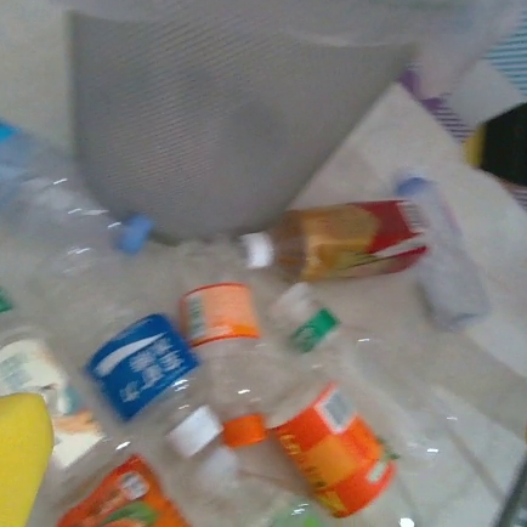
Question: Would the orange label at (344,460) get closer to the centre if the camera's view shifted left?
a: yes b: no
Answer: b: no

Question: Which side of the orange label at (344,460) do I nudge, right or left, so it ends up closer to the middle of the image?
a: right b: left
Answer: a: right

